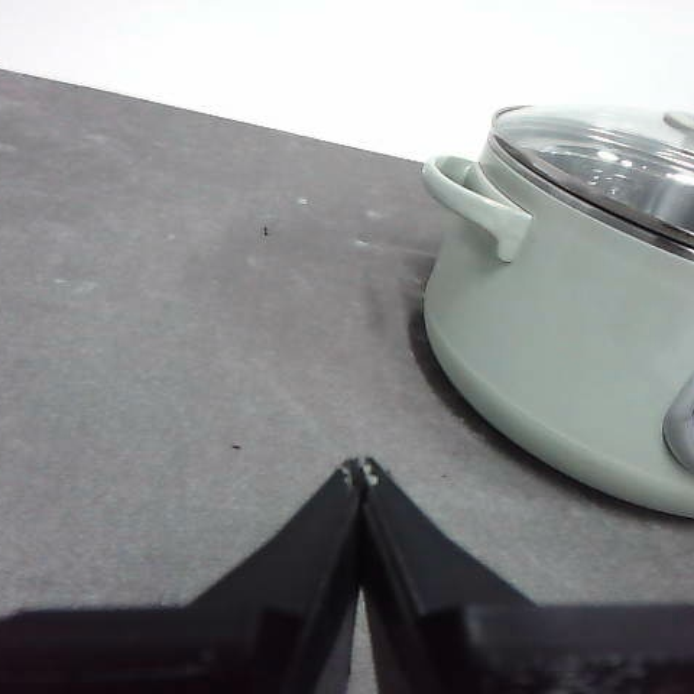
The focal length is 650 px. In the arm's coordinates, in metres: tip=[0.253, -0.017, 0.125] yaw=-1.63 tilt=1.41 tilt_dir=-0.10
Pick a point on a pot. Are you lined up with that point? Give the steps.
Pot: pixel (609, 333)
Spot straight below the gripper: below the image
Gap right in the image: about 0.117 m
Gap up in the image: about 0.150 m
Image right, in the arm's axes = (cos(yaw), sin(yaw)) = (cos(-1.63), sin(-1.63)) = (-0.059, -0.998)
Image up, in the arm's axes = (-sin(yaw), cos(yaw)) = (0.998, -0.059)
Move = gap right * image right + gap up * image up = 0.117 * (-0.059, -0.998) + 0.150 * (0.998, -0.059) = (0.143, -0.126) m
Goal = tip + move = (0.253, -0.017) + (0.143, -0.126) = (0.396, -0.143) m
Length of the move = sqrt(0.143^2 + (-0.126)^2) = 0.191 m
Lined up (within 0.02 m)? 0.191 >= 0.02, so no
